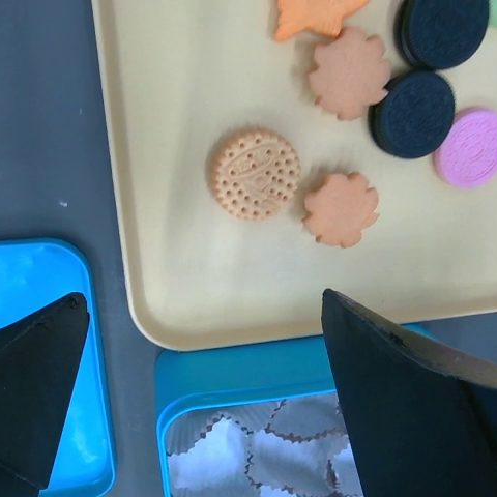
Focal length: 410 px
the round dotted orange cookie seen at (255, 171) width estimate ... 2 inches.
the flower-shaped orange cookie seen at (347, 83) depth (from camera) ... 8 inches.
